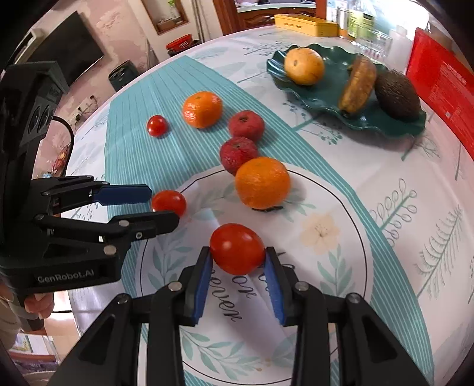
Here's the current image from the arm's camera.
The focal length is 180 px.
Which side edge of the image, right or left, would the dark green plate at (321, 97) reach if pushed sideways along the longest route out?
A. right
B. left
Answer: B
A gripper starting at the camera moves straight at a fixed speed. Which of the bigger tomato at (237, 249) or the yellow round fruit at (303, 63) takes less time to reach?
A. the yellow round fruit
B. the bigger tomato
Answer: B
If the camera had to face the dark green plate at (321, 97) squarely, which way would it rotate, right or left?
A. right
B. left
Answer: A
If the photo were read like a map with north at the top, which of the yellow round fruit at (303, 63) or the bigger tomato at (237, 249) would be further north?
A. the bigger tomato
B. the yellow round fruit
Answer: B
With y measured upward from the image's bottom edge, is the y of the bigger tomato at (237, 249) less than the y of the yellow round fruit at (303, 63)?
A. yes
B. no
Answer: A
